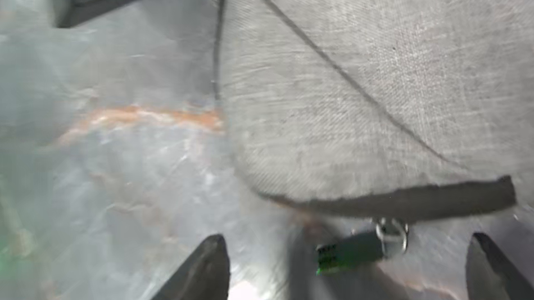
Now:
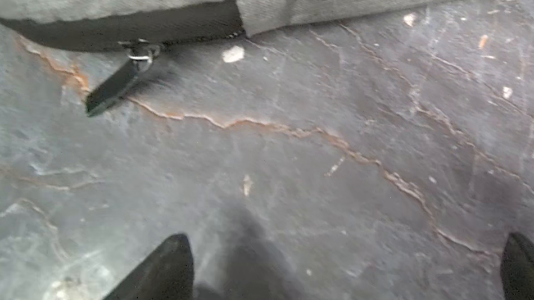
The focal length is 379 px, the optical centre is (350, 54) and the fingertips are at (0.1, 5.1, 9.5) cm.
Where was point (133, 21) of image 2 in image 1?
[390, 200]
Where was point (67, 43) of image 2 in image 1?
[314, 209]
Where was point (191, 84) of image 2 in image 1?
[428, 244]
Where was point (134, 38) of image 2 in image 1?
[388, 217]
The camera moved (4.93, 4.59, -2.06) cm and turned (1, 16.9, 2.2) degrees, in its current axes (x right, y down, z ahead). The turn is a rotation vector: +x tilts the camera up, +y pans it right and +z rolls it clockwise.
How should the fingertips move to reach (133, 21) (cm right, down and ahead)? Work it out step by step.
Match in image 1: (390, 200)
Lens distortion: small
Without the rotation = (390, 200) rotated by (-1, -16.9, -2.2) degrees = (283, 210)
Parallax in y = 210 - 21 = 189 px
Pixels from centre = 210 - 54 = 156 px
Depth = (focal length × move down - pixels from centre × move ahead) / parallax = (379 × 4.59 - 156 × (-2.06)) / 189 = (1739.61 - (-321.36)) / 189 = 2060.97 / 189 = 10.9 cm
Right of the camera = (x - centre x) × depth / focal length = (133 - 350) × 10.9 / 379 = -6.2 cm
Down from the camera = (y - centre y) × depth / focal length = (21 - 54) × 10.9 / 379 = -0.9 cm
Offset = (right, down, depth) - fingertips = (-6.2, -0.9, 10.9) - (0.1, 5.1, 9.5) = (-6.3, -6.0, 1.4) cm
Would closing now pinch that exact spot? no
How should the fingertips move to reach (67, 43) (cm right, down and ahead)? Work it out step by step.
Match in image 1: (314, 209)
Lens distortion: small
Without the rotation = (314, 209) rotated by (-1, -16.9, -2.2) degrees = (201, 232)
Parallax in y = 232 - 43 = 189 px
Pixels from centre = 232 - 54 = 178 px
Depth = (focal length × move down - pixels from centre × move ahead) / parallax = (379 × 4.59 - 178 × (-2.06)) / 189 = (1739.61 - (-366.68)) / 189 = 2106.29 / 189 = 11.1 cm
Right of the camera = (x - centre x) × depth / focal length = (67 - 350) × 11.1 / 379 = -8.3 cm
Down from the camera = (y - centre y) × depth / focal length = (43 - 54) × 11.1 / 379 = -0.3 cm
Offset = (right, down, depth) - fingertips = (-8.3, -0.3, 11.1) - (0.1, 5.1, 9.5) = (-8.4, -5.4, 1.6) cm
Would closing now pinch that exact spot? no
